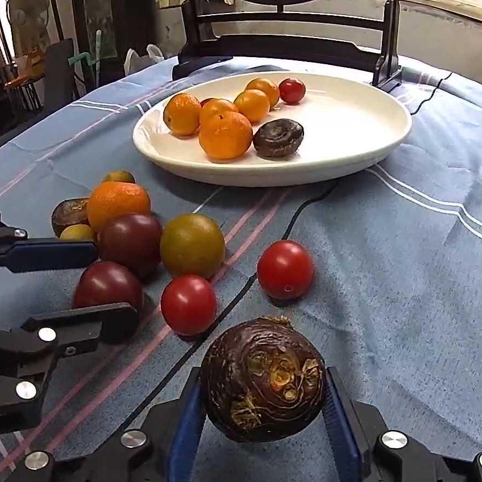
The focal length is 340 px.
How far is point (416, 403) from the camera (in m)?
0.133
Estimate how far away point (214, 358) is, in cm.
11.0
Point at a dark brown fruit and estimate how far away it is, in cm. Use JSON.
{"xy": [261, 376], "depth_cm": 10.2}
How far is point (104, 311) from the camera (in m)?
0.135
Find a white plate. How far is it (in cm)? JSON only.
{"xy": [352, 123], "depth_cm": 29.5}
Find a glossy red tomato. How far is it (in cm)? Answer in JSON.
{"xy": [291, 89], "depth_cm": 32.3}
